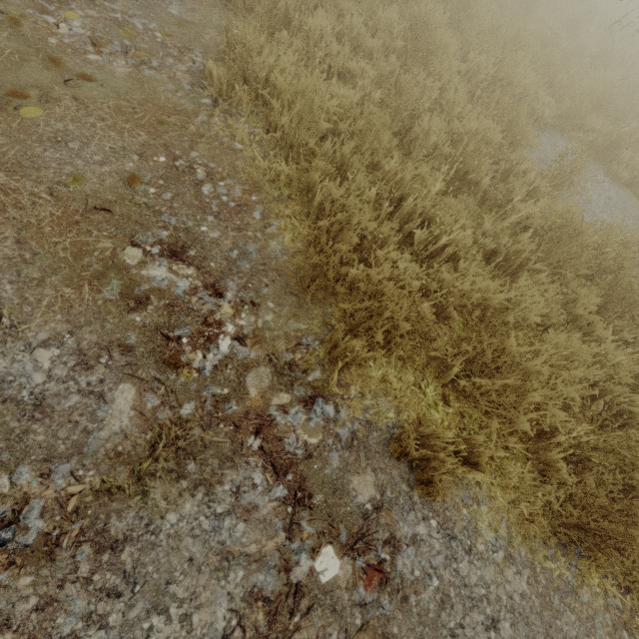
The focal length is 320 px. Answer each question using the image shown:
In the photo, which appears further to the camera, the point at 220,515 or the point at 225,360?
the point at 225,360

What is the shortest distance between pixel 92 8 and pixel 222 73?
140 cm

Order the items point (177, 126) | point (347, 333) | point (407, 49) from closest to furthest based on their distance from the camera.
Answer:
point (347, 333)
point (177, 126)
point (407, 49)

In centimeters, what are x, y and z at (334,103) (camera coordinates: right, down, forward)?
(13, -186, 275)

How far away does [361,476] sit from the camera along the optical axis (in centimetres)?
206

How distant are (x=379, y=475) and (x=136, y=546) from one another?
140cm

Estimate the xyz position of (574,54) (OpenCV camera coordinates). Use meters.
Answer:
(6.07, -6.30, 7.60)

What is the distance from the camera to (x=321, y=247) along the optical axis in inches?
102

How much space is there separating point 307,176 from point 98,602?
2.94 meters

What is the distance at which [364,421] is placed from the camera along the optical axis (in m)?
2.23

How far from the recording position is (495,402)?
2514 mm

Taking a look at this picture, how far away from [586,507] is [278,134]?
3863mm

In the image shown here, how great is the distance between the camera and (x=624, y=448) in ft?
7.84

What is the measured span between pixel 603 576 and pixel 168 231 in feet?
13.5

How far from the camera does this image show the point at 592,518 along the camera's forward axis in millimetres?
2303

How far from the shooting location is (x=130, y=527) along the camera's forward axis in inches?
60.9

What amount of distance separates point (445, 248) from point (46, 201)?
3.15 m

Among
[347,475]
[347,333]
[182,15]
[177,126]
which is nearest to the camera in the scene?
[347,475]

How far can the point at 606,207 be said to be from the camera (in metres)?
5.62

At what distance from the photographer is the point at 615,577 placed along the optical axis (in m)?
2.43

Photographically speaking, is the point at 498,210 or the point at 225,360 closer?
the point at 225,360

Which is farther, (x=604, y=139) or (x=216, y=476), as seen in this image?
(x=604, y=139)

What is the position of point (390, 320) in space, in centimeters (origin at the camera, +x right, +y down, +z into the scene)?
(48, 1, 216)
